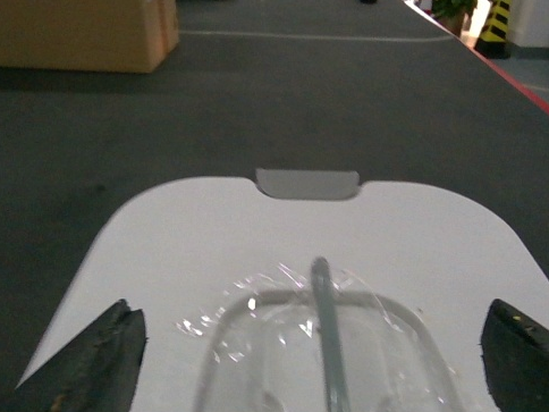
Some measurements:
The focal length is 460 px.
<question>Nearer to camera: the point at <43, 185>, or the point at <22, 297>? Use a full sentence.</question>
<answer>Of the two, the point at <43, 185> and the point at <22, 297>, the one nearest the camera is the point at <22, 297>.</answer>
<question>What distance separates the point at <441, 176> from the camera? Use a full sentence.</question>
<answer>The camera is separated from the point at <441, 176> by 645 millimetres.</answer>
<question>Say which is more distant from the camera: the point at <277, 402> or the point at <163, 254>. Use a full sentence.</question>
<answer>Comparing the point at <277, 402> with the point at <163, 254>, the object at greater depth is the point at <163, 254>.</answer>
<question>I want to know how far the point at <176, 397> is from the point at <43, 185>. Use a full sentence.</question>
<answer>A straight line from the point at <176, 397> to the point at <43, 185> would be 513 millimetres long.</answer>
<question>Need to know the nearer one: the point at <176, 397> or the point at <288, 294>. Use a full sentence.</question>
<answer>Of the point at <176, 397> and the point at <288, 294>, nearest the camera position is the point at <176, 397>.</answer>
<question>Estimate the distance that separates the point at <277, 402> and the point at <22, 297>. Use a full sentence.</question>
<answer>A string stretched from the point at <277, 402> to the point at <22, 297> would measure 350 millimetres.</answer>
